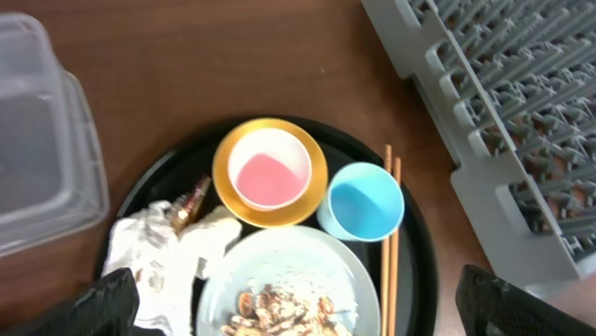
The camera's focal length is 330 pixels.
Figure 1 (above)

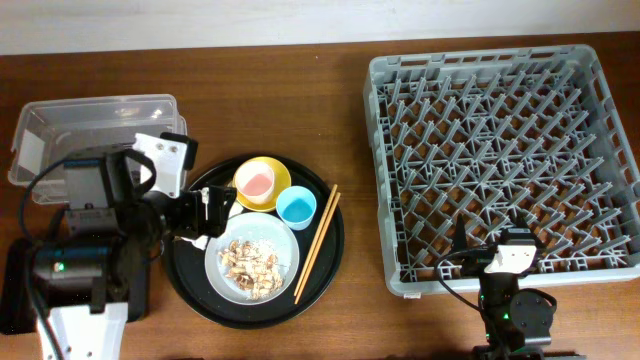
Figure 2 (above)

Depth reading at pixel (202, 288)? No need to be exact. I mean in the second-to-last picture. The camera is 35cm from pixel (202, 288).
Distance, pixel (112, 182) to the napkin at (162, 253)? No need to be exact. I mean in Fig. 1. Best guess: 11cm.
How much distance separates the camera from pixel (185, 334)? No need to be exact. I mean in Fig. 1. Somewhere near 31cm.
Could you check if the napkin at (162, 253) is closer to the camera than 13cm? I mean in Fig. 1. no
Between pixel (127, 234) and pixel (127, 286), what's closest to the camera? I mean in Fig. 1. That's pixel (127, 286).
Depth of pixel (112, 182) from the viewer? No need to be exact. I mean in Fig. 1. Close to 36cm.
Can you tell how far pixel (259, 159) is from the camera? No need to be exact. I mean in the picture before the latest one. Estimated at 32cm.
